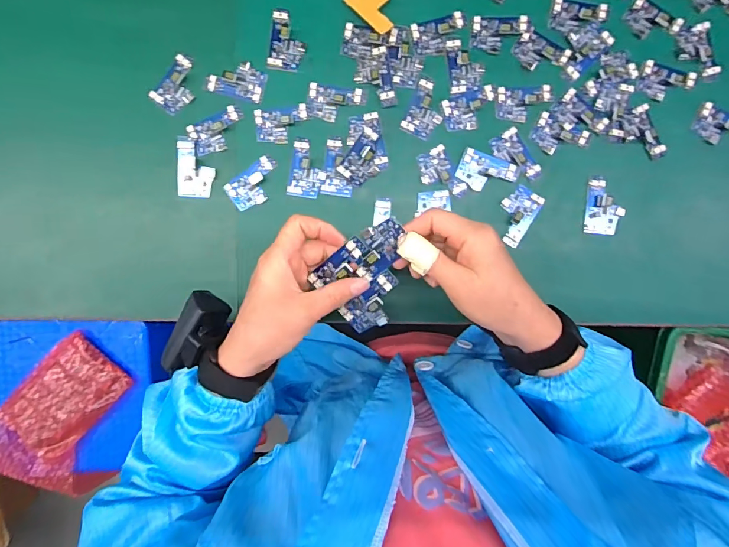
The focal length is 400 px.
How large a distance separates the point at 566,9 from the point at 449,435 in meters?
0.427

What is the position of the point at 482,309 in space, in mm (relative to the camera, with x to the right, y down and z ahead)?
(87, 27, 297)

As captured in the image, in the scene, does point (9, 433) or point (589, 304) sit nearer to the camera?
point (589, 304)

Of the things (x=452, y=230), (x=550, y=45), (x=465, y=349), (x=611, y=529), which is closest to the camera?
(x=611, y=529)

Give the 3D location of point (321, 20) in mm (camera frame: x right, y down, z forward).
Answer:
(-44, -254, 405)

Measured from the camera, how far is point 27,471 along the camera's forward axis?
2.248 feet

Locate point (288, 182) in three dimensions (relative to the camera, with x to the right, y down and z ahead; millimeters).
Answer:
(-77, -93, 411)

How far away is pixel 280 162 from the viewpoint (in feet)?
1.345

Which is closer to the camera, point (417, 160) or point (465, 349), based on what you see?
point (417, 160)

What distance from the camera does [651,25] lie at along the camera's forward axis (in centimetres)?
41.2

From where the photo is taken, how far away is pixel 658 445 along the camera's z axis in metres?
0.332

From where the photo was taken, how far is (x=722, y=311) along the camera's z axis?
0.428 m

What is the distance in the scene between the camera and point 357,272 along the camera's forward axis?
0.336m

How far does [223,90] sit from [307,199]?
0.449 ft

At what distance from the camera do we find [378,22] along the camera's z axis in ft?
1.284

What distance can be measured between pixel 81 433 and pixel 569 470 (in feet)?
2.490

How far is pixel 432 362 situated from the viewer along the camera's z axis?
1.428 ft

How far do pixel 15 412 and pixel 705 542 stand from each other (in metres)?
0.899

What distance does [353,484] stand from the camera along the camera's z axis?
25.4 centimetres

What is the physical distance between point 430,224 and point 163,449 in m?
0.281

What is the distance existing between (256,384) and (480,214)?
0.274 metres

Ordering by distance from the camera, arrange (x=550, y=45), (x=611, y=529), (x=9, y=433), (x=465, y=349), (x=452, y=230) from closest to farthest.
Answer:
1. (x=611, y=529)
2. (x=452, y=230)
3. (x=550, y=45)
4. (x=465, y=349)
5. (x=9, y=433)

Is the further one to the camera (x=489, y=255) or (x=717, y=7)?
(x=717, y=7)
